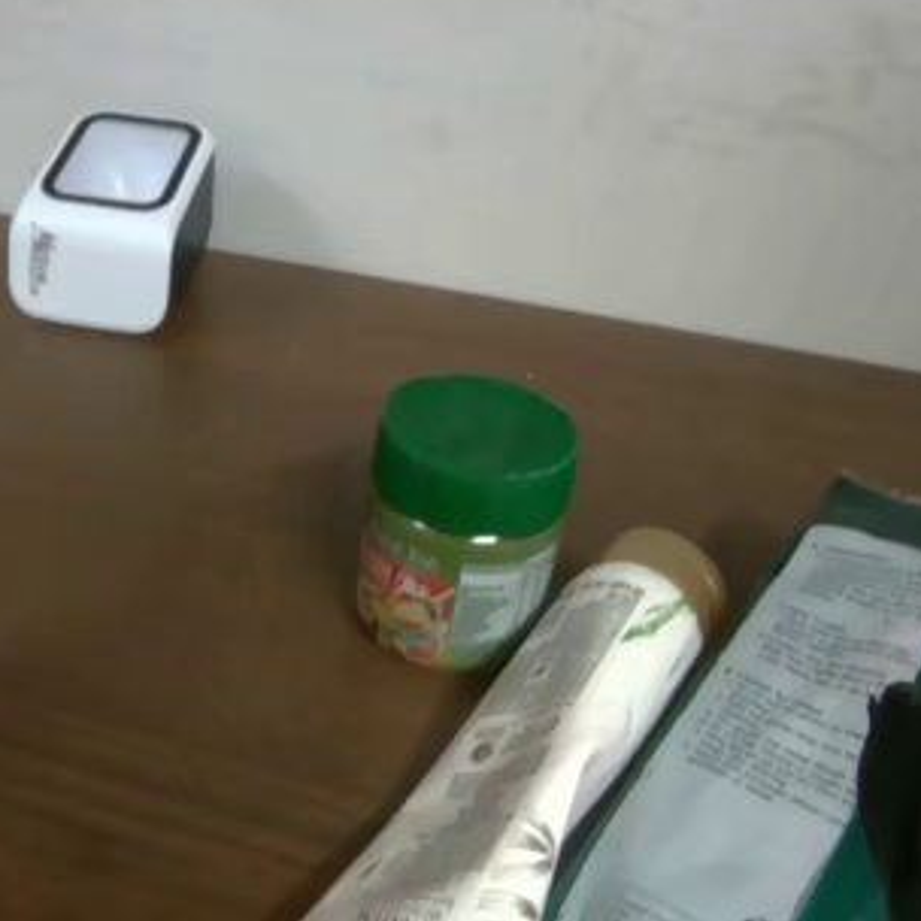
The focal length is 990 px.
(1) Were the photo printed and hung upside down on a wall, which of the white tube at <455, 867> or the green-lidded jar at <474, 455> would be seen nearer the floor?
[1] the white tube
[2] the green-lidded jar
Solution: [2]
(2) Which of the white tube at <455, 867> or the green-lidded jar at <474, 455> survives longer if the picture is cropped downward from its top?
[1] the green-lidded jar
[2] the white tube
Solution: [2]
